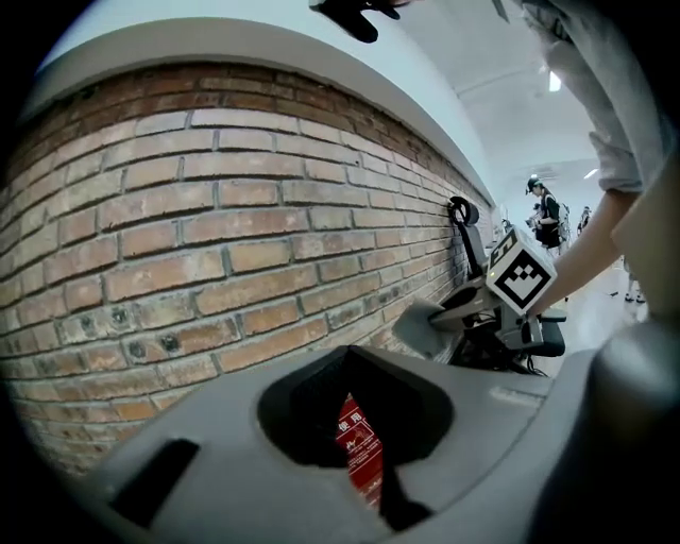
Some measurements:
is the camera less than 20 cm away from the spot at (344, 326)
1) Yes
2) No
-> 2
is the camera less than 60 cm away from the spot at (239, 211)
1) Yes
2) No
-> 1
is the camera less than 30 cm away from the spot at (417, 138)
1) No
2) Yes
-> 1
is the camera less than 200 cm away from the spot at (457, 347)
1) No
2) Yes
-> 2
